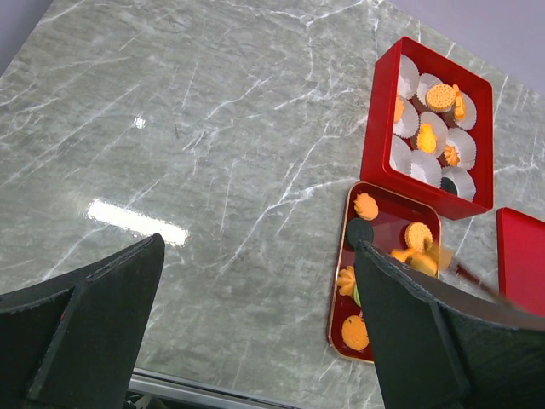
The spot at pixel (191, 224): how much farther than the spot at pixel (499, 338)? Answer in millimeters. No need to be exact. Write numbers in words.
three hundred forty-six millimetres
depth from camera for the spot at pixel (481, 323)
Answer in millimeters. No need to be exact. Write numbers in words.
sixty-two millimetres
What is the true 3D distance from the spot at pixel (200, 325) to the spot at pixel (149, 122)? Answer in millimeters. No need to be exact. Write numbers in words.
two hundred fifty-four millimetres
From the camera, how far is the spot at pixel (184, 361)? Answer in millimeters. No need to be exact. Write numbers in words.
three hundred sixty-three millimetres
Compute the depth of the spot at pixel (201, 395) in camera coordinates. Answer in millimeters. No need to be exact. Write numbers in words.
three hundred fifty-nine millimetres
